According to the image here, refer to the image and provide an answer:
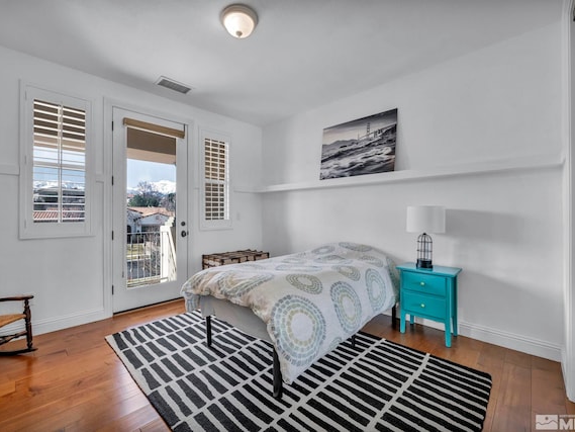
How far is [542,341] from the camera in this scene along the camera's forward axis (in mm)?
2345

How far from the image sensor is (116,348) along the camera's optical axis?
7.61ft

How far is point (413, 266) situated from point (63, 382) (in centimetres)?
302

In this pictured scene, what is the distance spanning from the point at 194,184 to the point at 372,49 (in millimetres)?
2639

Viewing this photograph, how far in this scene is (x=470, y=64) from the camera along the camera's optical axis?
2675 millimetres

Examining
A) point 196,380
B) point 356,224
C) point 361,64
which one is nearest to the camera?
point 196,380

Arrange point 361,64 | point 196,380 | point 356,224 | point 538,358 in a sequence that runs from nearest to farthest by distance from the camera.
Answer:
point 196,380
point 538,358
point 361,64
point 356,224

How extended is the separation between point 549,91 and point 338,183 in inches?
77.0

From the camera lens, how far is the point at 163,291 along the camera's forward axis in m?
3.50

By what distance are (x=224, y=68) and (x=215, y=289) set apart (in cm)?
220

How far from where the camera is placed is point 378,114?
328 cm

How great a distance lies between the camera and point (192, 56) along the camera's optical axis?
2562 mm

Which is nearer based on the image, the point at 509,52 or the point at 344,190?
the point at 509,52

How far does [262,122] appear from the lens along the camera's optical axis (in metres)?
4.51

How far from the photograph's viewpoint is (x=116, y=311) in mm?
3088

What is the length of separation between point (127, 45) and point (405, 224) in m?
3.20

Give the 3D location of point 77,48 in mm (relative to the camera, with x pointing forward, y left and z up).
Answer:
(2378, 1892, 1507)

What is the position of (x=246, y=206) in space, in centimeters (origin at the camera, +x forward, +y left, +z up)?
(447, 69, 15)

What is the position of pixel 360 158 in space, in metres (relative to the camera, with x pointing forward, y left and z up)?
(3.38, -0.87, 0.70)

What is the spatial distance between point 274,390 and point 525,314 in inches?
87.1

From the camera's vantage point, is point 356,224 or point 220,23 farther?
point 356,224

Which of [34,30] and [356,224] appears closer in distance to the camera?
[34,30]

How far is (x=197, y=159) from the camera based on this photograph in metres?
3.82
